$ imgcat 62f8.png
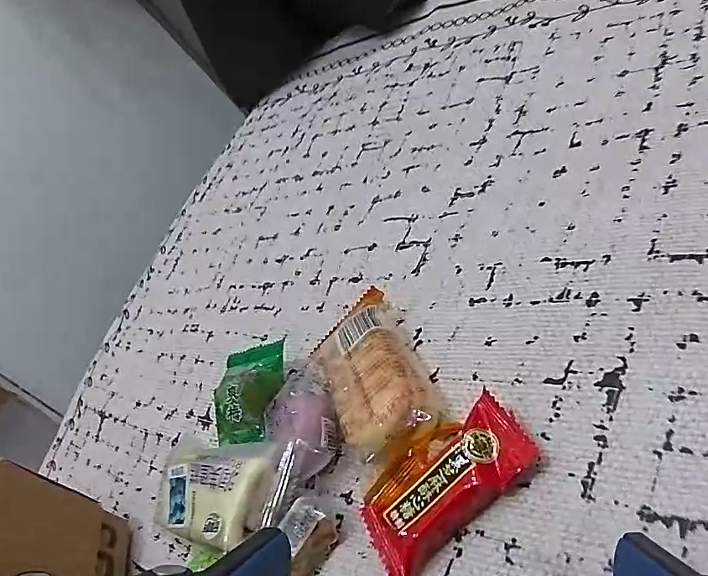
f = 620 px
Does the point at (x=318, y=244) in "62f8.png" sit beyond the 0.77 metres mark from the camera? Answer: nope
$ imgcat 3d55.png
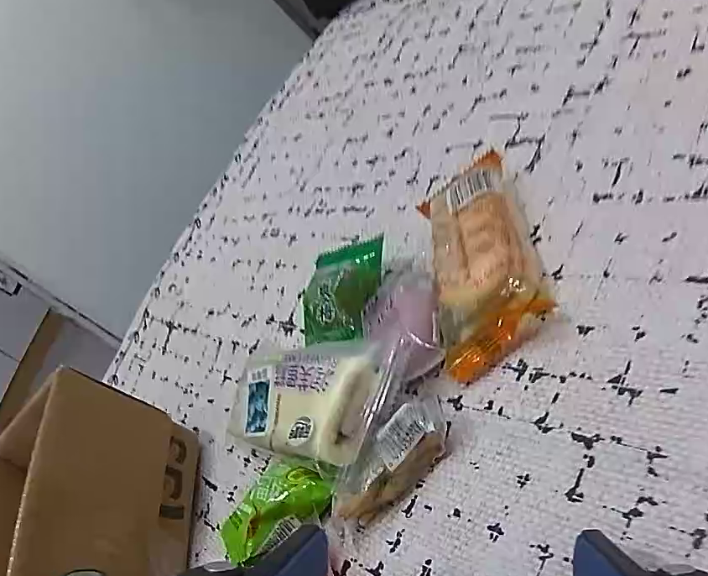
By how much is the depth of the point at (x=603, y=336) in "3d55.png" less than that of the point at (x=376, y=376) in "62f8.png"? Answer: 0.051 metres
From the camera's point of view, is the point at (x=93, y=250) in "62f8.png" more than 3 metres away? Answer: nope
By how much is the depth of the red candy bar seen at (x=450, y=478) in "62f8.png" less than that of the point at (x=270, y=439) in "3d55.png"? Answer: 0.068 metres
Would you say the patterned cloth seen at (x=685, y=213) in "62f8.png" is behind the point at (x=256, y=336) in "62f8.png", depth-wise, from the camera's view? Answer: nope
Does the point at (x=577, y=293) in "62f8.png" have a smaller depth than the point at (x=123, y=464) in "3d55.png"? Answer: yep
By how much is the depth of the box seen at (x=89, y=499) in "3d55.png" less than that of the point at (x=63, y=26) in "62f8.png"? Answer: 1.071 metres
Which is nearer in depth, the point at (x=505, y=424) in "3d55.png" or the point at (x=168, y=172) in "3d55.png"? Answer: the point at (x=505, y=424) in "3d55.png"
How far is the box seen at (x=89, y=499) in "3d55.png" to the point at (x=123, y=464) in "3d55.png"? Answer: 0.029 metres
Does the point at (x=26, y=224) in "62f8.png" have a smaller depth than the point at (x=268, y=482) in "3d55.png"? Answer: nope
